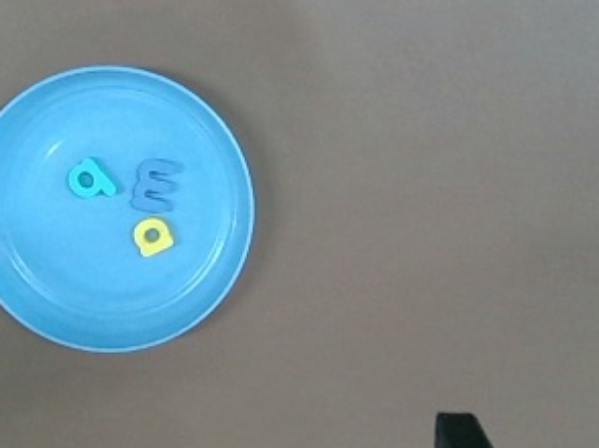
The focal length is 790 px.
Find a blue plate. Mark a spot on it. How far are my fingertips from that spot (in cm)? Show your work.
Where the fingertips would meet: pixel (205, 431), depth: about 16.4 cm
Blue plate: pixel (106, 190), depth: about 55.4 cm
Forward = object depth - fingertip depth = 55.4 - 16.4 = 39.0 cm
Right of the fingertips: about -9.3 cm
Down from the fingertips: about -2.2 cm
Total distance = sqrt(forward^2 + right^2 + down^2) = sqrt(39.0^2 + (-9.3)^2 + (-2.2)^2) = 40.2 cm
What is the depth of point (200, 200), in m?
0.56
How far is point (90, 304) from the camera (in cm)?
55.9
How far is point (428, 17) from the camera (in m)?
0.56
